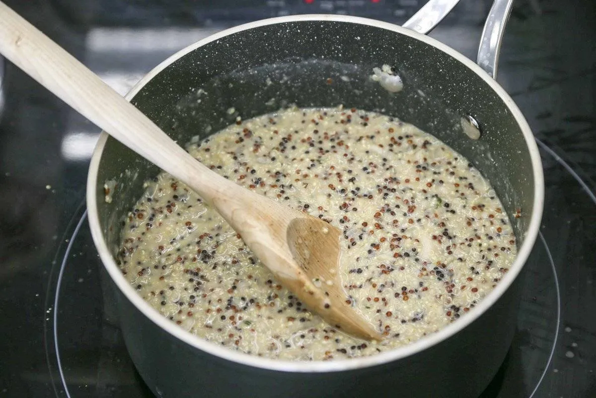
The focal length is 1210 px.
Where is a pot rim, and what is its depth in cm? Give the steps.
Pixel: (347, 361)
Opposite edges: (101, 254), (540, 190)
Span in pixels = sqrt((540 - 101)^2 + (254 - 190)^2) = 444 px
True span ≈ 18.0 cm
Distance from the camera = focal length * true span / span in pixels = 1210 * 18.0 / 444 = 49.1 cm
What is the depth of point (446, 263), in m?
0.578
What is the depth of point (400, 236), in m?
0.590
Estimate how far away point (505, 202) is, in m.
0.597
